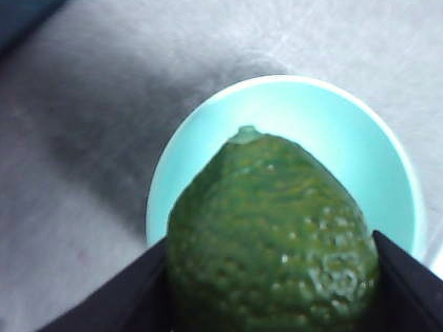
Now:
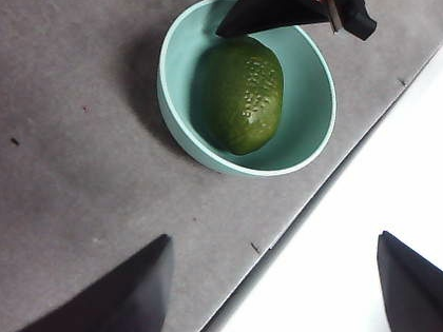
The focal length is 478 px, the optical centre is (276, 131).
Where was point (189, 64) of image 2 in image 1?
hidden
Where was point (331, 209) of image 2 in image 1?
hidden
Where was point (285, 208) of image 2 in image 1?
hidden
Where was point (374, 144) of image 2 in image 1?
out of view
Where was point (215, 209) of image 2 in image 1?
out of view
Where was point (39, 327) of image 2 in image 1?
on the gripper
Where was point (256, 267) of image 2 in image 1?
out of view
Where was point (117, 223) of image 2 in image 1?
out of view
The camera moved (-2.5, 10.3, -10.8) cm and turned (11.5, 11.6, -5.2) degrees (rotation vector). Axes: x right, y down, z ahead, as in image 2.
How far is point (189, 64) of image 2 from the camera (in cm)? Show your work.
Same point in image 1: hidden, so can't triangulate
Estimated depth ~ 32.6 cm
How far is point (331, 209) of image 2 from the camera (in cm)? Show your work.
Same point in image 1: hidden, so can't triangulate
Estimated depth ~ 36.0 cm
